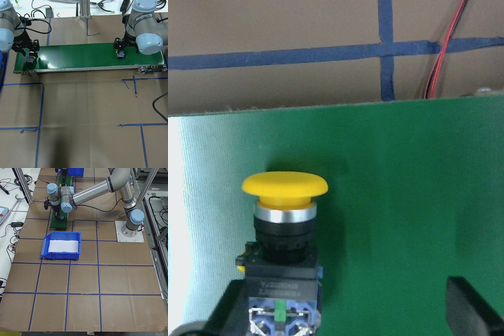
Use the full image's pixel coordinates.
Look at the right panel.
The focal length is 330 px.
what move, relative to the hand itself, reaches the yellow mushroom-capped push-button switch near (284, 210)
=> Approximately 2.9 cm left, 4.0 cm up and 0.8 cm back.
